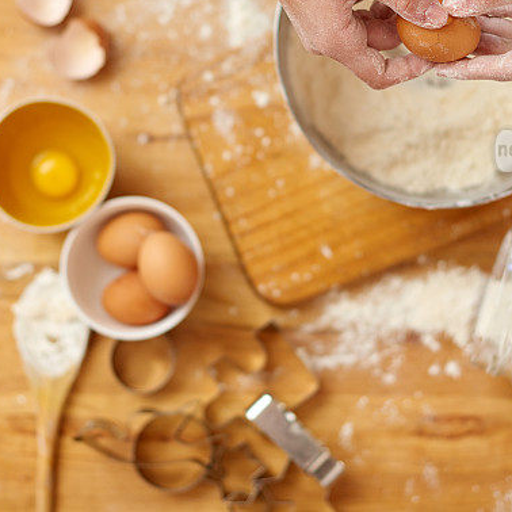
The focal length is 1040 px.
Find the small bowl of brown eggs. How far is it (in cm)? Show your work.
Pixel: (133, 268)
Endpoints: (125, 340), (141, 197)
Span in the image = sqrt((141 - 125)^2 + (340 - 197)^2) = 144 px
Real span: about 10.7 cm
Distance = focal length * real span / span in the image = 1040 * 10.7 / 144 = 77.3 cm
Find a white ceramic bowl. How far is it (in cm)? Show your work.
Pixel: (103, 272)
Endpoints: (84, 320), (165, 203)
Span in the image = sqrt((165 - 84)^2 + (320 - 203)^2) = 142 px
Real span: about 10.6 cm
Distance = focal length * real span / span in the image = 1040 * 10.6 / 142 = 77.6 cm
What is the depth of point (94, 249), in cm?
80.1
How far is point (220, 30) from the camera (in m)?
0.80
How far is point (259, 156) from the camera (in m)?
0.79
